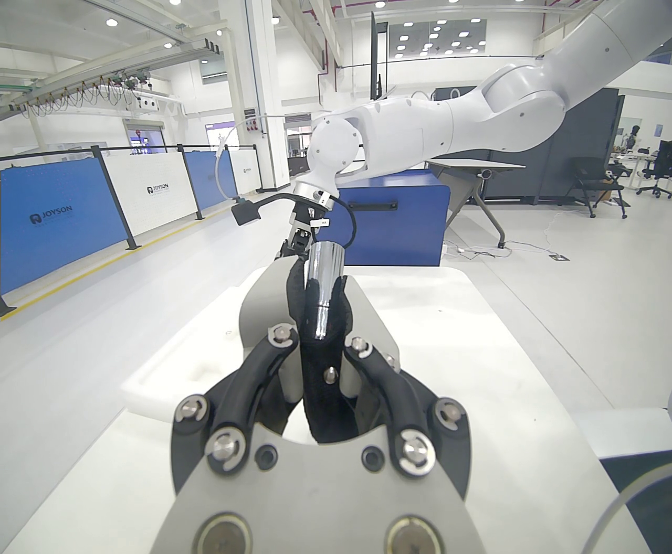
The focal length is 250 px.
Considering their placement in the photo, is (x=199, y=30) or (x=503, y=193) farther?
(x=199, y=30)

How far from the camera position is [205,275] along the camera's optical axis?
2.217 meters

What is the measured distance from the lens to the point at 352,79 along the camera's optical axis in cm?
648.6

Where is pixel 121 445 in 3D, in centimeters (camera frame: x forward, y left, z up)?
(29.0, 24.7, -20.2)

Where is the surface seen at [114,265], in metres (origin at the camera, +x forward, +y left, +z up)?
(2.622, 2.233, 0.170)

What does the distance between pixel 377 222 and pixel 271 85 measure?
5.637m

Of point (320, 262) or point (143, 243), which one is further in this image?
point (143, 243)

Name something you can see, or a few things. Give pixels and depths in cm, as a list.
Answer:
- lock (325, 270): 13.4 cm

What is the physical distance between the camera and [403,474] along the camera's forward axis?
0.055 metres

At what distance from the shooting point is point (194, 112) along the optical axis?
599.0 centimetres

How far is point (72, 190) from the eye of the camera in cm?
239.7

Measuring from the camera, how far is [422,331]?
45.8cm

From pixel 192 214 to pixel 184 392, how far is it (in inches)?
192.74

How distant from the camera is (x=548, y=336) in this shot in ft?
4.157

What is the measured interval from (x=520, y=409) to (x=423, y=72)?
303.44 inches

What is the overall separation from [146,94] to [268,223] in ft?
15.944

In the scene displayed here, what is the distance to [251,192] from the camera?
6.031 m

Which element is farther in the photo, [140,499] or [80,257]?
[80,257]
